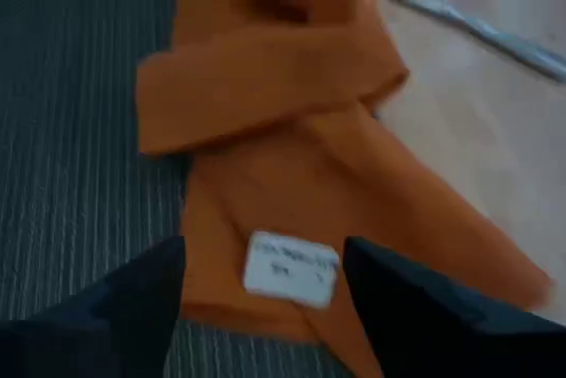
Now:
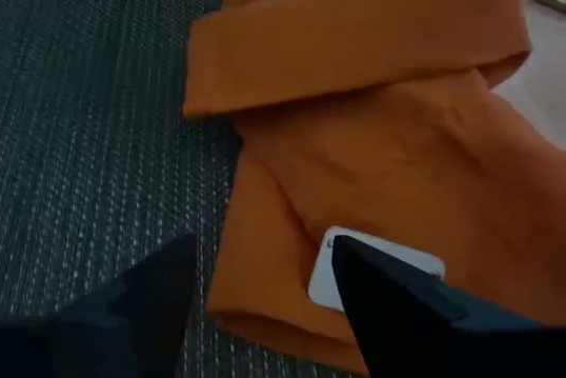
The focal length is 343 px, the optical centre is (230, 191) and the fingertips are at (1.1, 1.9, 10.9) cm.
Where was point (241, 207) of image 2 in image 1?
[192, 219]
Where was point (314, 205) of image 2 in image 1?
[245, 215]
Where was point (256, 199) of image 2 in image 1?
[203, 213]
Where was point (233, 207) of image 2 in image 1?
[186, 219]
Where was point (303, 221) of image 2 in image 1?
[237, 228]
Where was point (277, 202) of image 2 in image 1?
[218, 214]
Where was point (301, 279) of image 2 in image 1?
[237, 273]
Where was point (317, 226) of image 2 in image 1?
[247, 231]
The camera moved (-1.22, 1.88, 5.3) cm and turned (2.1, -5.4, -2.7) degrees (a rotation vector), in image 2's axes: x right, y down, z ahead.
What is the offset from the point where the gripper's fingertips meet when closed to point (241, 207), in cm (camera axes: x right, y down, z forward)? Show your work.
Match in image 1: (192, 219)
Lens distortion: small
Corrected for the turn = (192, 219) rotated by (-2.1, 5.4, 2.7) degrees = (223, 230)
Shift in y = 230 - 207 = 23 px
Pixels from centre = 230 - 191 = 39 px
Depth = (focal length * move down - pixels from centre * move ahead) / shift = (343 * 1.88 - 39 * 5.3) / 23 = (644.84 - 206.7) / 23 = 438.14 / 23 = 19.0 cm
Right of the camera = (x - centre x) * depth / focal length = (241 - 230) * 19.0 / 343 = 0.6 cm
Down from the camera = (y - centre y) * depth / focal length = (207 - 191) * 19.0 / 343 = 0.9 cm
Offset = (right, down, depth) - fingertips = (0.6, 0.9, 19.0) - (1.1, 1.9, 10.9) = (-0.5, -1.0, 8.1) cm
If I closed now, would that point be between the fingertips? no
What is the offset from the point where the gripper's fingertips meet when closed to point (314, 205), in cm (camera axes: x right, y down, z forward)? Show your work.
Match in image 1: (245, 215)
Lens distortion: small
Corrected for the turn = (245, 215) rotated by (-2.1, 5.4, 2.7) degrees = (276, 229)
Shift in x = 276 - 314 = -38 px
Pixels from centre = 276 - 230 = 46 px
Depth = (focal length * move right - pixels from centre * move ahead) / shift = (343 * (-1.22) - 46 * 5.3) / (-38) = (-418.46 - 243.8) / (-38) = -662.26 / (-38) = 17.4 cm
Right of the camera = (x - centre x) * depth / focal length = (314 - 230) * 17.4 / 343 = 4.3 cm
Down from the camera = (y - centre y) * depth / focal length = (205 - 191) * 17.4 / 343 = 0.7 cm
Offset = (right, down, depth) - fingertips = (4.3, 0.7, 17.4) - (1.1, 1.9, 10.9) = (3.2, -1.2, 6.5) cm
If I closed now, would that point be between the fingertips? no
